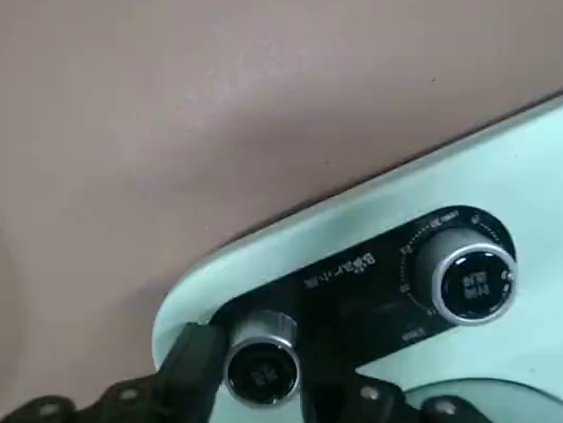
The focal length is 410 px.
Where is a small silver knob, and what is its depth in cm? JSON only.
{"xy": [465, 274], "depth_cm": 14.8}
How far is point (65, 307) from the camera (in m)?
0.223
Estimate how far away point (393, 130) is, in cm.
20.5
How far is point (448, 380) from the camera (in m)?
0.179
